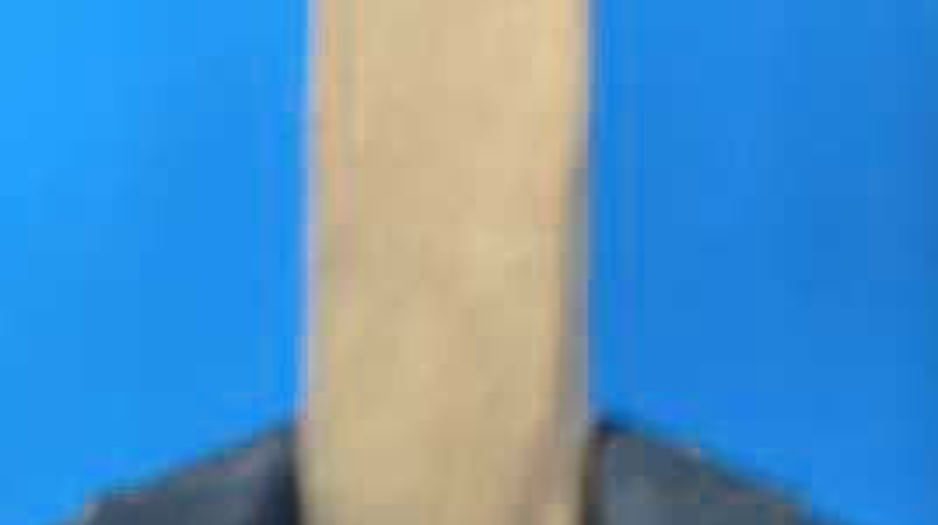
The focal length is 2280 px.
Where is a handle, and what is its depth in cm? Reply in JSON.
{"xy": [446, 197], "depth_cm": 13.3}
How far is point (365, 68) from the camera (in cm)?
13.6
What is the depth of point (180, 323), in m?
0.254
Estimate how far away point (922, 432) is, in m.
0.239
